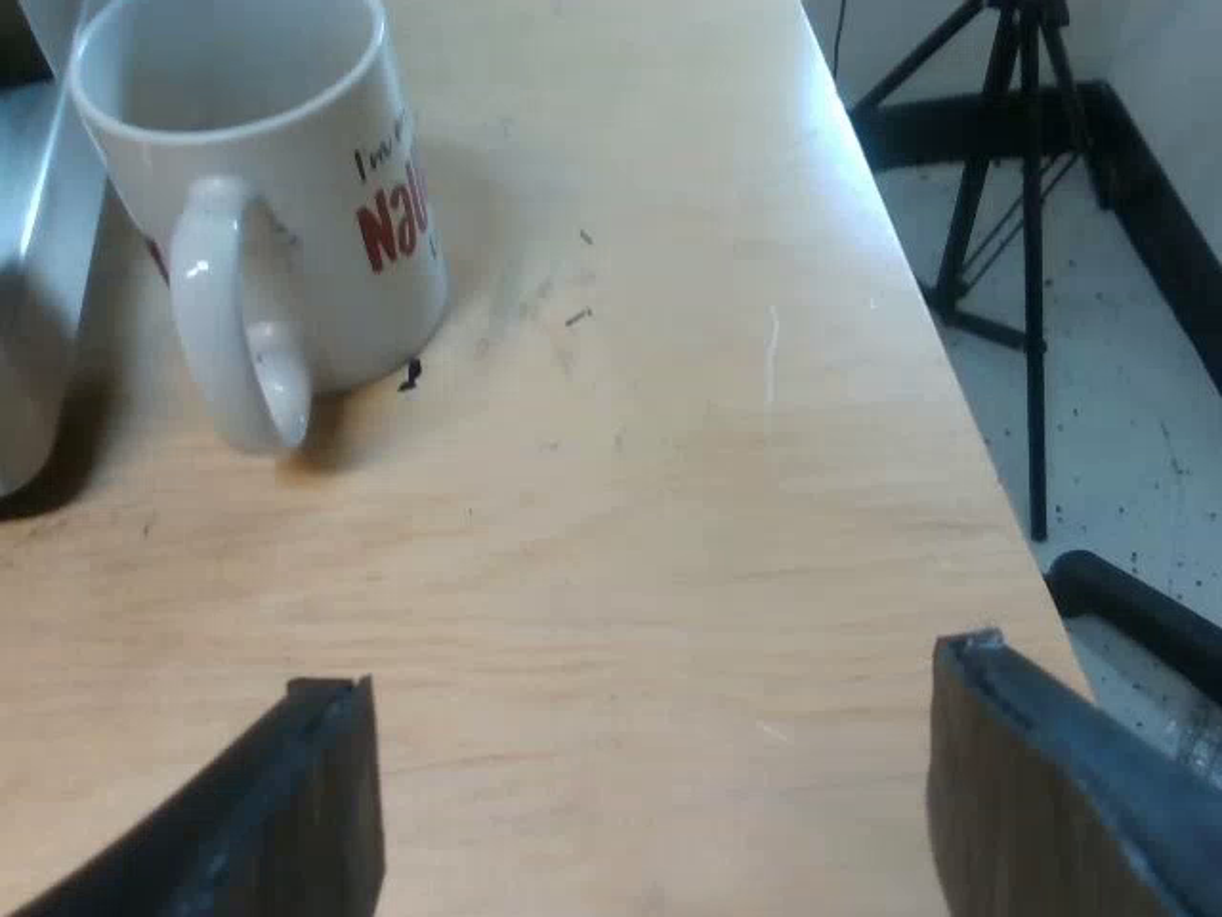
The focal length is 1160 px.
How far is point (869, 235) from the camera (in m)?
0.396
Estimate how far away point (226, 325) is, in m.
0.278
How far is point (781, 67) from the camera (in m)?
0.452
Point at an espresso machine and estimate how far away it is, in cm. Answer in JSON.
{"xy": [29, 289], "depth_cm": 32.4}
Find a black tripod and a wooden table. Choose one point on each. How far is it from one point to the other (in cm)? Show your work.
Black tripod: pixel (1033, 191), depth ≈ 118.8 cm
Wooden table: pixel (650, 497), depth ≈ 33.3 cm
Offset in the image plane ≈ 50.1 cm
Depth offset = 118.8 - 33.3 = 85.5 cm
Total distance = √(offset in the image plane² + depth offset²) = √(50.1² + 85.5²) = 99.1 cm
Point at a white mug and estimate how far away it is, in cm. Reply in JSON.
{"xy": [266, 182], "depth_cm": 29.2}
